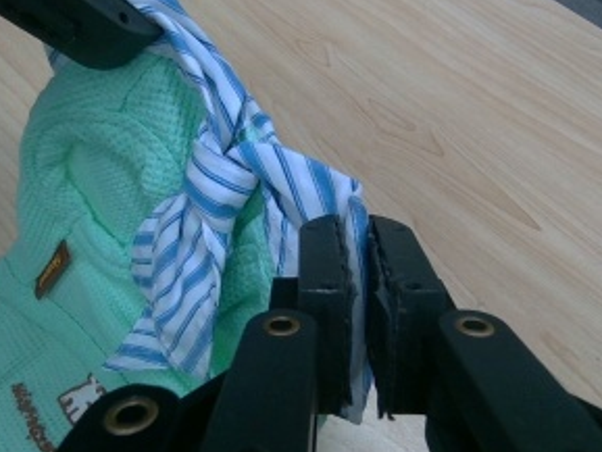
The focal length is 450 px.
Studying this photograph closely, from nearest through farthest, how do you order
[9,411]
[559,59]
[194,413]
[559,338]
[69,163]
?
1. [194,413]
2. [69,163]
3. [9,411]
4. [559,338]
5. [559,59]

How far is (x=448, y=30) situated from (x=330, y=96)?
11.3cm

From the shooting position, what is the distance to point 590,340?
0.23 metres

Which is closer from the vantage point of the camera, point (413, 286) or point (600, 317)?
point (413, 286)

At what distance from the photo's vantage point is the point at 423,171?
27.2 cm

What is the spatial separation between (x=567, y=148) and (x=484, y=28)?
0.11m

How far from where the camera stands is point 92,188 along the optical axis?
15.3 cm

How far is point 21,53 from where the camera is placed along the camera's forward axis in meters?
0.30

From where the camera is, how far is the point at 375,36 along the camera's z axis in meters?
0.32

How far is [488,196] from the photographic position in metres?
0.27

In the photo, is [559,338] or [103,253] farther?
[559,338]

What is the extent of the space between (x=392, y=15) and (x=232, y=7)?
0.385ft

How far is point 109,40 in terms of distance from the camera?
11.8 cm

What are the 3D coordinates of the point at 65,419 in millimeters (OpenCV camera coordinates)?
(-100, 83, 195)

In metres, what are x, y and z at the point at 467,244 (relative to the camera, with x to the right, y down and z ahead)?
(0.094, 0.011, 0.252)

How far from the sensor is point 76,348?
201mm

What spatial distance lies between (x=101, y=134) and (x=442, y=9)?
29.3 centimetres
